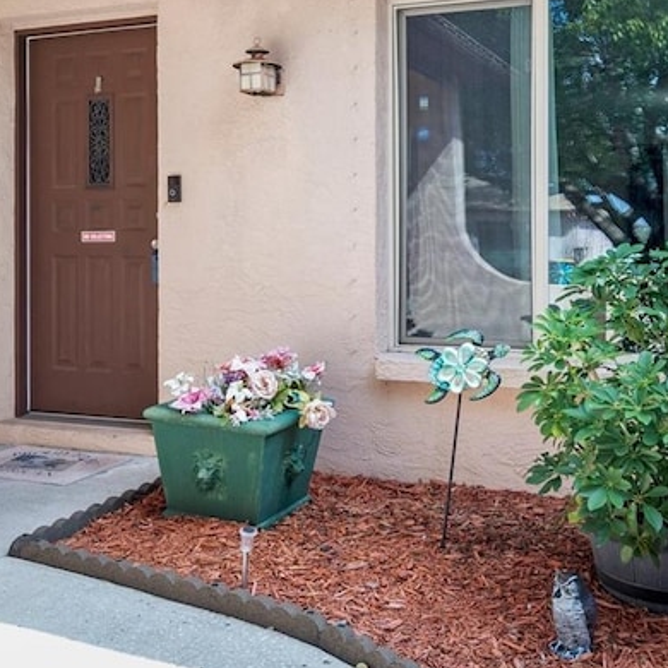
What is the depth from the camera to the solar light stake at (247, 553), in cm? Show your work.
Edge pixels: (249, 524), (242, 588)
Real size across the view ≈ 21.4 cm
Size in pixels = √((249 − 242)² + (588 − 524)²) = 64 px
Focal length ≈ 900 px
Depth = focal length × real size ÷ size in pixels = 900 × 21.4 ÷ 64 = 300.9 cm
